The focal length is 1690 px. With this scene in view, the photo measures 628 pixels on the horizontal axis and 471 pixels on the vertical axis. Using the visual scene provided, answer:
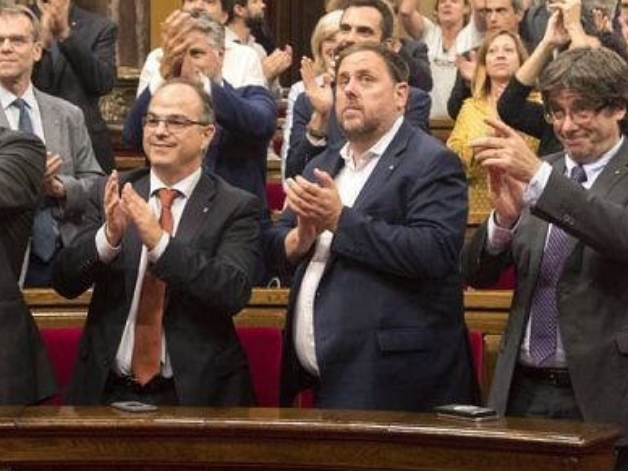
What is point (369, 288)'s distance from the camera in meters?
3.28

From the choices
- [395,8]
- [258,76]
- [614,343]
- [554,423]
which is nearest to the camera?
[554,423]

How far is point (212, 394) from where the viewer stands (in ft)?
10.8

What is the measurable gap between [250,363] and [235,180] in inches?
29.0

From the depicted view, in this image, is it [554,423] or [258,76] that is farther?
[258,76]

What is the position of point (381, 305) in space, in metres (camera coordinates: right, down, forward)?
(0.13, 0.13, 3.28)

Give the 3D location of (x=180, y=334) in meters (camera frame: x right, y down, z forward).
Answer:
(-0.26, 0.19, 3.32)

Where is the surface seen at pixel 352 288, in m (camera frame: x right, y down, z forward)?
(0.07, 0.10, 3.29)

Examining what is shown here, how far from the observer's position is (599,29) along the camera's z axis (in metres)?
5.36

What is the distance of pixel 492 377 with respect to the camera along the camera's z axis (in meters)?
3.41

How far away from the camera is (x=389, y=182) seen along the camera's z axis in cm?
338

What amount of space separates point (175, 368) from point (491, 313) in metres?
0.90

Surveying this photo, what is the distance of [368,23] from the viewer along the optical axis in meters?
4.57

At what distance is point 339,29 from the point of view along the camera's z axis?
4.77 meters

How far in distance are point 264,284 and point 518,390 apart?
5.70ft

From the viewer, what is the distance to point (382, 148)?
11.3 feet

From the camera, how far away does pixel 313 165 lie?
138 inches

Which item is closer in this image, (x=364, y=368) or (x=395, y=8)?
(x=364, y=368)

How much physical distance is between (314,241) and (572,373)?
592 mm

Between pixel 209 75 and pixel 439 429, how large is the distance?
185 cm

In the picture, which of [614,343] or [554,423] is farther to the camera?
[614,343]

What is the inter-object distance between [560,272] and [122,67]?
14.8 ft

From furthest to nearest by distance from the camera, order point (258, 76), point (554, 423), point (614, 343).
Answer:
point (258, 76) > point (614, 343) > point (554, 423)
